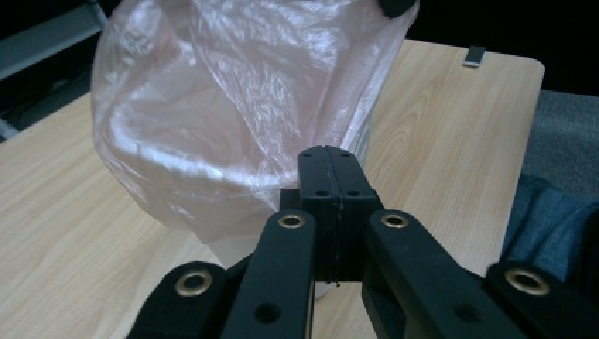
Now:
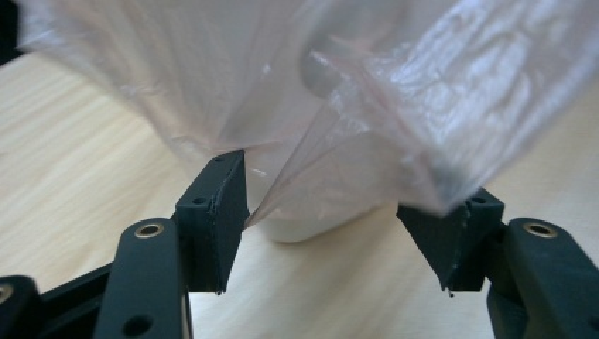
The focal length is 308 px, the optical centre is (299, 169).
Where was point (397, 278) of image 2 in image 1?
[342, 294]
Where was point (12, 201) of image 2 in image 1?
[16, 284]
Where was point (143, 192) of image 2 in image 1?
[142, 259]
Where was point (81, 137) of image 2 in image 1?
[74, 219]
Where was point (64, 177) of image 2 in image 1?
[65, 256]
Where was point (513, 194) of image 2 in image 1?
hidden
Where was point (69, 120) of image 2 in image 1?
[59, 205]
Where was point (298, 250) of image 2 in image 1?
hidden
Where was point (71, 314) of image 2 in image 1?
on the gripper
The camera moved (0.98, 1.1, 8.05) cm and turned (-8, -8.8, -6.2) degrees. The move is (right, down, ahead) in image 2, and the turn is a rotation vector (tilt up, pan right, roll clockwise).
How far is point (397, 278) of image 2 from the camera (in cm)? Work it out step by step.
Same point in image 1: (342, 294)
Lens distortion: small
With the camera's turn undone = (342, 294) rotated by (8, 8.8, 6.2) degrees = (377, 256)
Shift in y = 256 - 278 = -22 px
Pixels from centre = 256 - 169 = 87 px
Depth = (focal length × move down - pixels from centre × move ahead) / shift = (308 × 1.1 - 87 × 8.05) / (-22) = (338.8 - 700.35) / (-22) = -361.55 / (-22) = 16.4 cm
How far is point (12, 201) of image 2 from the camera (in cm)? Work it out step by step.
Same point in image 1: (16, 284)
Lens distortion: small
With the camera's turn undone = (16, 284) rotated by (8, 8.8, 6.2) degrees = (93, 203)
Shift in x = 93 - 12 = 81 px
Pixels from centre = 93 - 299 = -206 px
Depth = (focal length × move right - pixels from centre × move ahead) / shift = (308 × 0.98 - (-206) × 8.05) / 81 = (301.84 - (-1658.3)) / 81 = 1960.14 / 81 = 24.2 cm
